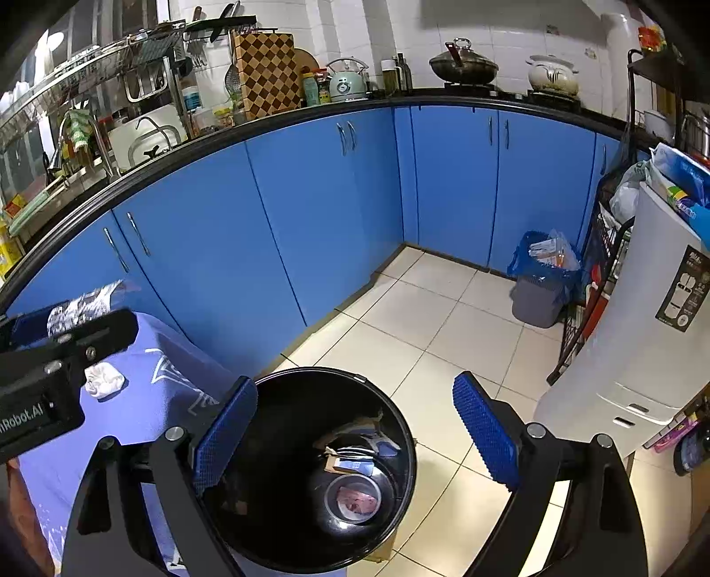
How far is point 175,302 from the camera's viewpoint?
22.28 inches

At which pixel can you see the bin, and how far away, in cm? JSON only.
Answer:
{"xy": [399, 426], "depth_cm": 22.3}

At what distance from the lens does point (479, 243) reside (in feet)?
3.569

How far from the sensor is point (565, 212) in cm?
74.1

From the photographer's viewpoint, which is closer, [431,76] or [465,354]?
[465,354]

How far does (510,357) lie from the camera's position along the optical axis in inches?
32.17

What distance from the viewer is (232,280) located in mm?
686

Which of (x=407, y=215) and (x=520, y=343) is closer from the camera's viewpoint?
(x=520, y=343)

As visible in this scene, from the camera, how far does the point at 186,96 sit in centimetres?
68.9

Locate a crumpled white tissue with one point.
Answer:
(104,380)

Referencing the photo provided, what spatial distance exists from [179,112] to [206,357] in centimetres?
96.8

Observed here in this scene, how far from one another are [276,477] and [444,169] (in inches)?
44.78

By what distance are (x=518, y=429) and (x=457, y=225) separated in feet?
3.860

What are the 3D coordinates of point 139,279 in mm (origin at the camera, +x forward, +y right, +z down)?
(472, -483, -48)

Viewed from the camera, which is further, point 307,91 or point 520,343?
point 307,91

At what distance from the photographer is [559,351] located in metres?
0.780

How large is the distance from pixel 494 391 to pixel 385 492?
1.795 ft

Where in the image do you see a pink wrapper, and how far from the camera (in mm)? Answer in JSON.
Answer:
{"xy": [357, 497], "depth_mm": 324}

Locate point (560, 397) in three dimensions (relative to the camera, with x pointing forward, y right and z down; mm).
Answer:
(510, 516, 240)

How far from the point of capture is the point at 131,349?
0.827ft
